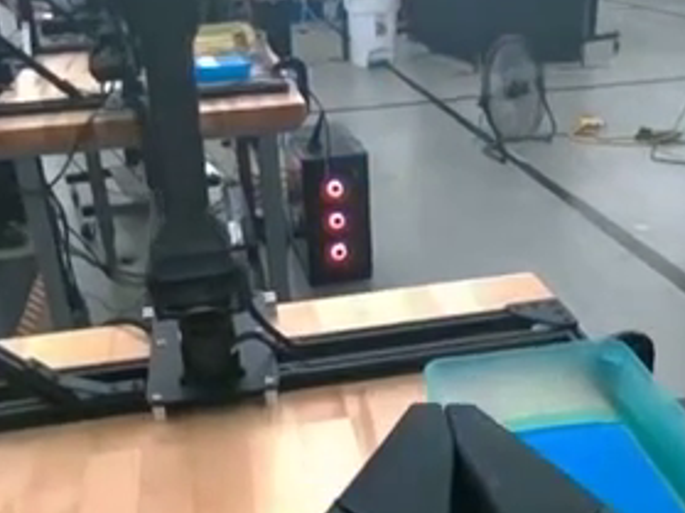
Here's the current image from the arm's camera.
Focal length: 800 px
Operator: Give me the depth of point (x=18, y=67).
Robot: 2314 mm or so.
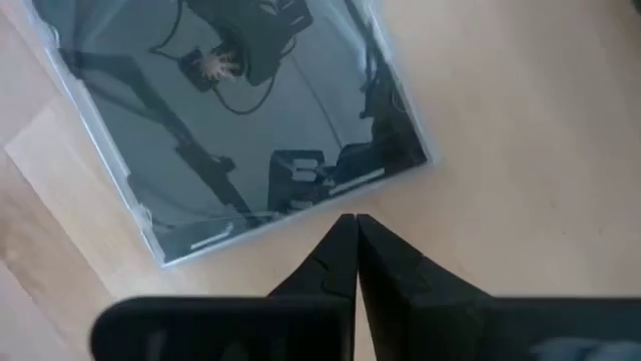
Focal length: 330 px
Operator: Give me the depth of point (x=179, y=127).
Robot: 132 mm or so.
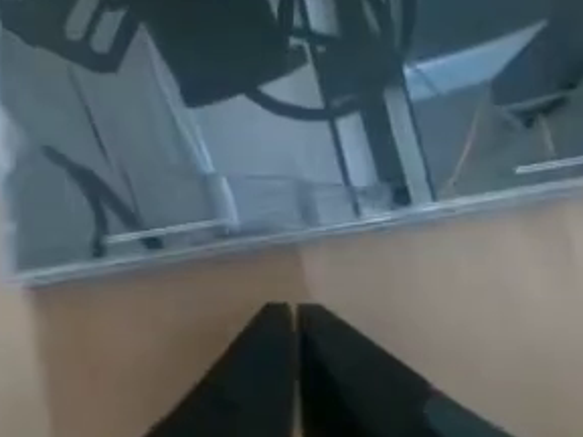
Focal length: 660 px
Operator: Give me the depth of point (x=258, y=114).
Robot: 111 mm or so.
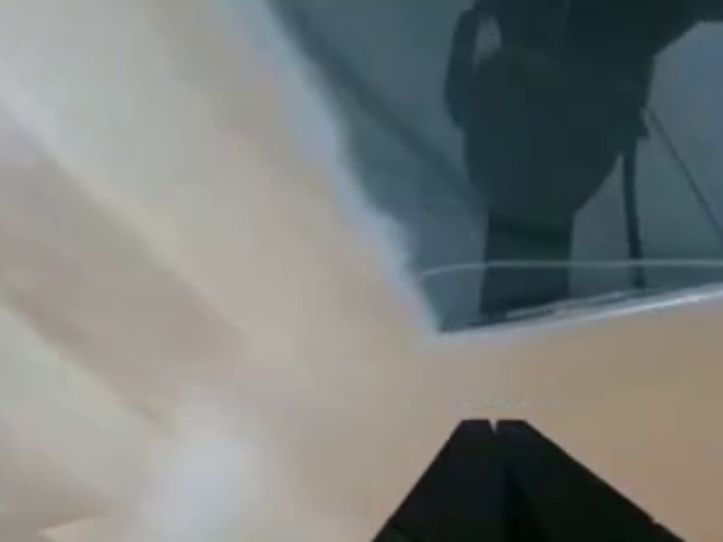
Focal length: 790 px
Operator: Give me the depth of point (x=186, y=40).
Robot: 129 mm or so.
